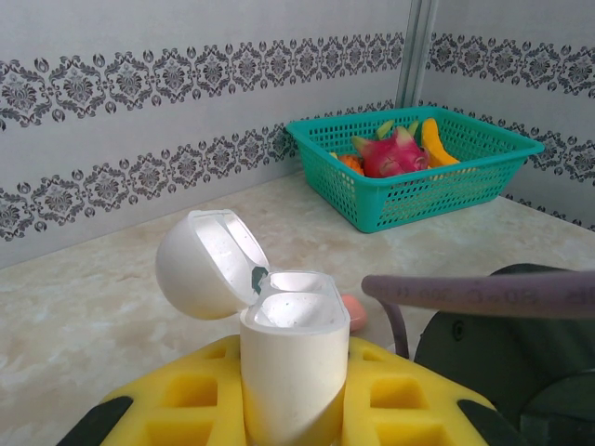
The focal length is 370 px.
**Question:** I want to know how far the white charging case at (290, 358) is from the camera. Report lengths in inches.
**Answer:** About 2.5 inches from the camera.

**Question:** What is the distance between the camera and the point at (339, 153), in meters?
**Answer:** Depth: 0.694 meters.

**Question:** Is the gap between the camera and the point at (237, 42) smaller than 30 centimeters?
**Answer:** nope

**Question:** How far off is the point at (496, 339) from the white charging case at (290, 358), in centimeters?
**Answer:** About 6.4 centimeters apart.

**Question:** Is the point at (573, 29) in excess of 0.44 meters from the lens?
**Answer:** yep

